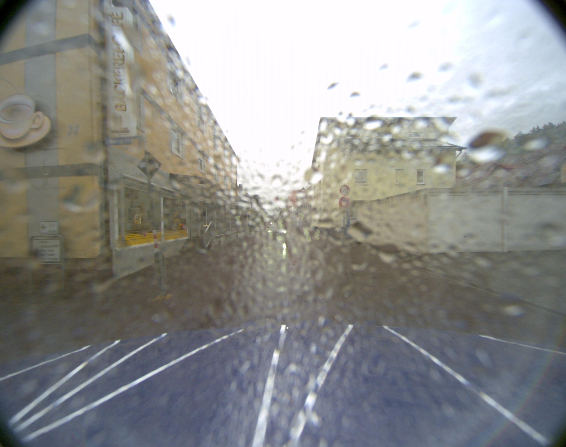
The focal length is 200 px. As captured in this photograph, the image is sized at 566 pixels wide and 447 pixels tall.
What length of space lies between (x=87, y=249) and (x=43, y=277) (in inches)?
65.7

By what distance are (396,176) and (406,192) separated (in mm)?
1574

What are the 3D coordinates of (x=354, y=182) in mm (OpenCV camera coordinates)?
(5785, -3535, 16269)

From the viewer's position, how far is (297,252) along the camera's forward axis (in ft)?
36.5

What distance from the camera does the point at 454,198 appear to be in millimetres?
7248

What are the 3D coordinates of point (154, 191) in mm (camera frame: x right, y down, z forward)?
(-4837, -1292, 7411)

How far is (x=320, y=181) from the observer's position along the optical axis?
67.3 ft

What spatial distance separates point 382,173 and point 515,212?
382 inches

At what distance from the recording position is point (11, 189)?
5488mm

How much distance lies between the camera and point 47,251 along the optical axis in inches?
199

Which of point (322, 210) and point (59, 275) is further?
point (322, 210)

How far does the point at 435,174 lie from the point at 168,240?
1980 centimetres

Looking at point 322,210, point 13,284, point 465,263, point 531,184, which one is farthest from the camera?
point 531,184

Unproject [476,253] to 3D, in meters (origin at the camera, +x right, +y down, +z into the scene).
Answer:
(7.10, 1.04, 7.35)

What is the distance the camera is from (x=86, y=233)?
5.11 m

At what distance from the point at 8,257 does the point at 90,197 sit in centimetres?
319

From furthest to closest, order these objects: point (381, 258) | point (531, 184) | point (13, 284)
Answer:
point (531, 184) → point (381, 258) → point (13, 284)

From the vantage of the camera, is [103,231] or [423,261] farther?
[423,261]

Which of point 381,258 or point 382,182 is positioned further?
point 382,182

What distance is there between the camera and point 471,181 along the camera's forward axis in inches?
1217

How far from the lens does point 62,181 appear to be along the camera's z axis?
5.20 meters

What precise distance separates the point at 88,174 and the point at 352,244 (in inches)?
502

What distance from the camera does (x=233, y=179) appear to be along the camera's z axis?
22.8 metres
